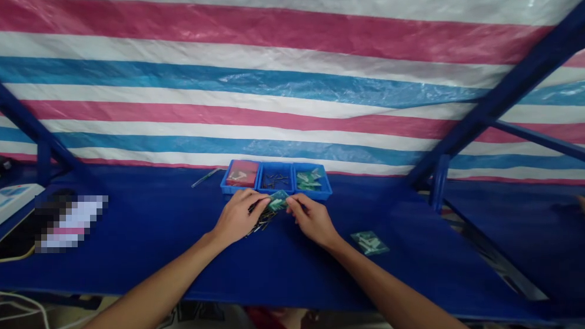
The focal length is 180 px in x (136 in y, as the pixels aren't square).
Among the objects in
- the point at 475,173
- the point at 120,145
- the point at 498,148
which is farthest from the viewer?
the point at 475,173

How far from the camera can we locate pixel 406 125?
53.9cm

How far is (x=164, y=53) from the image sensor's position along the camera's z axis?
0.340 m

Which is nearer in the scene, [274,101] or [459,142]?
[274,101]

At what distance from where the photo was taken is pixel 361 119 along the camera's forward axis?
20.71 inches

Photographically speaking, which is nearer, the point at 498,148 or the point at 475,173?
the point at 498,148

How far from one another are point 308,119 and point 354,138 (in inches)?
6.23

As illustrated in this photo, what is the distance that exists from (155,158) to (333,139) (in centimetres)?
58.3

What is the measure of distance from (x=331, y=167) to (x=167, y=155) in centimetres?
54.7

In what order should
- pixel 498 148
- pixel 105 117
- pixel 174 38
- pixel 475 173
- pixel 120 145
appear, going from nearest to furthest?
pixel 174 38 → pixel 105 117 → pixel 120 145 → pixel 498 148 → pixel 475 173

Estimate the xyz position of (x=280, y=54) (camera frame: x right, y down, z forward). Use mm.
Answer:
(-25, -303, 359)

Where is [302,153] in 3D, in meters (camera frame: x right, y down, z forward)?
(0.029, -0.047, 0.615)

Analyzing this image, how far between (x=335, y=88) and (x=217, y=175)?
0.474m

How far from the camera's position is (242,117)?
0.501 m

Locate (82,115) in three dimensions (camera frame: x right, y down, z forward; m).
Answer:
(-0.584, -0.176, 0.404)

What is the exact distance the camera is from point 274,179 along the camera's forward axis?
579 mm

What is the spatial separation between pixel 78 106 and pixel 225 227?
0.574 m

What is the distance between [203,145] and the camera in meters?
0.545

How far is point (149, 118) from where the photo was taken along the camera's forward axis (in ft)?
1.489

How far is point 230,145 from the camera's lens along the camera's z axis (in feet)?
1.847

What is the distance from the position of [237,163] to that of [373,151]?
0.417m

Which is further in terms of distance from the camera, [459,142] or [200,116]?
[459,142]

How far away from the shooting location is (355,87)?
0.439m
